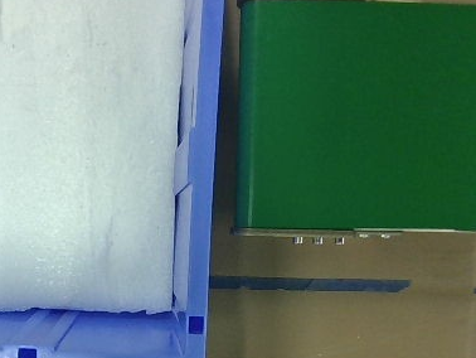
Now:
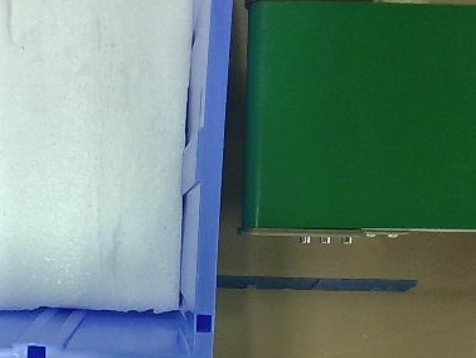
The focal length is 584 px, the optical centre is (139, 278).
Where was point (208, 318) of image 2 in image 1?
[200, 319]
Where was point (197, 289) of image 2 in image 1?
[189, 290]
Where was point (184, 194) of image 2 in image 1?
[176, 195]
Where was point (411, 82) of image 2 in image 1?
[403, 82]
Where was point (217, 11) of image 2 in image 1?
[208, 11]
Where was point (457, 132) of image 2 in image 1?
[450, 132]
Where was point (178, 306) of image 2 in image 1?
[170, 307]
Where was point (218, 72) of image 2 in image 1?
[210, 72]
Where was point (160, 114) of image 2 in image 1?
[152, 113]
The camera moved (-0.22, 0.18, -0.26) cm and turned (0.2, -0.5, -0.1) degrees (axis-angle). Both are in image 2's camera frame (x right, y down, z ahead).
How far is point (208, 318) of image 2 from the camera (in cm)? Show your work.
In image 1: (200, 319)
Lens distortion: small
Without the rotation = (200, 319) rotated by (-0.2, 0.5, 0.1) degrees = (205, 321)
Disparity in x = 205 − 208 = -3 px, too small to triangulate
Estimated depth ≈ 33.1 cm
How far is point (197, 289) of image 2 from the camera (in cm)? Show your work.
In image 1: (189, 290)
Lens distortion: small
Without the rotation = (189, 290) rotated by (-0.2, 0.5, 0.1) degrees = (194, 292)
Disparity in x = 194 − 197 = -3 px, too small to triangulate
Estimated depth ≈ 33.3 cm
